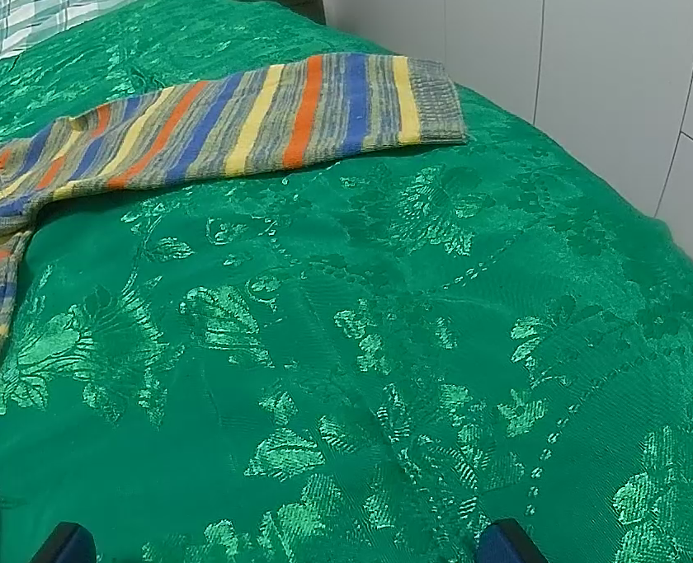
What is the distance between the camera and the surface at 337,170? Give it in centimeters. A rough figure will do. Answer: Roughly 23 centimeters
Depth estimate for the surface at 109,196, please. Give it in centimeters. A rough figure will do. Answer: Roughly 24 centimeters
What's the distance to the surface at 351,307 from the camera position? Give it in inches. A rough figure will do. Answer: Roughly 7 inches
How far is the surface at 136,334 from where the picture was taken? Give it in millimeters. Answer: Roughly 170 millimeters
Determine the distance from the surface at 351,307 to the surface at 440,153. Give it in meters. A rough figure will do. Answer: Roughly 0.10 meters
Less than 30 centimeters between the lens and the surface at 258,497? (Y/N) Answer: Y
